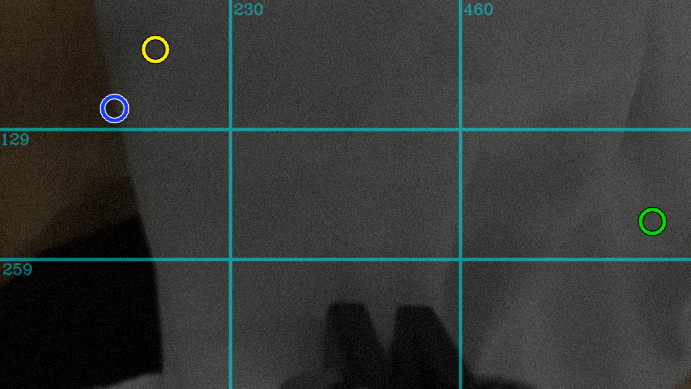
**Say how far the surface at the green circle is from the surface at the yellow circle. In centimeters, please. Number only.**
13.0

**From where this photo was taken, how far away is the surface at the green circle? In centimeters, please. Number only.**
21.5

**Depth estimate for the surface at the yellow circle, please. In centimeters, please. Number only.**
17.7

